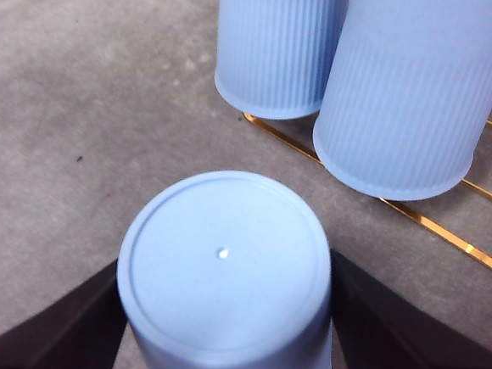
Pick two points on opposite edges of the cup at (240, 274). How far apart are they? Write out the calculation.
Real span: about 5.3 cm
Opposite edges: (116, 274), (330, 274)
Span in pixels = 330 - 116 = 214 px
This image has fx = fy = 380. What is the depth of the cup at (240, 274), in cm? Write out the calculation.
Distance = focal length * real span / span in pixels = 380 * 5.3 / 214 = 9.4 cm
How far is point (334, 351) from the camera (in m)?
0.190
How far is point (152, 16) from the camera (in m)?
0.373
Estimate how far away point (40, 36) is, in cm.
37.3
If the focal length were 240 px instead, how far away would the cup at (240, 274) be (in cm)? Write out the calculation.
Distance = focal length * real span / span in pixels = 240 * 5.3 / 214 = 5.9 cm
